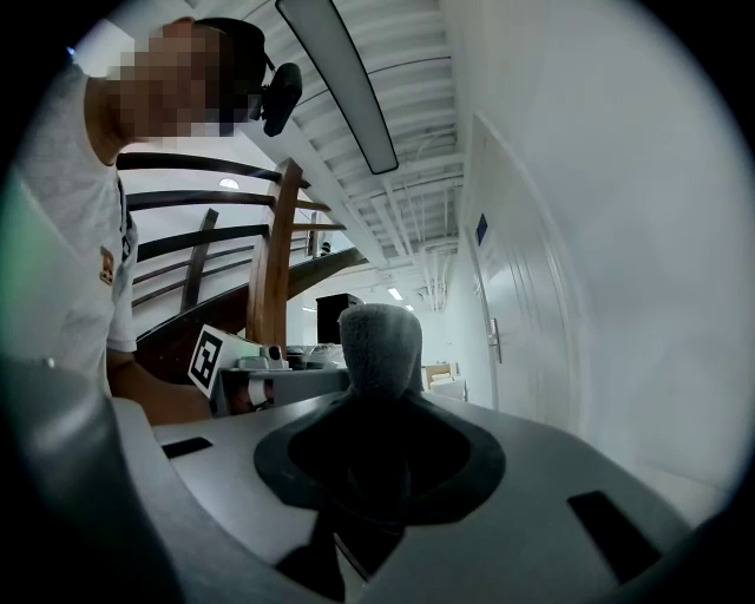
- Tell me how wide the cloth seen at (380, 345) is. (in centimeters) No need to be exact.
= 4
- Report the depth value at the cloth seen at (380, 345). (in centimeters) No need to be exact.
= 9
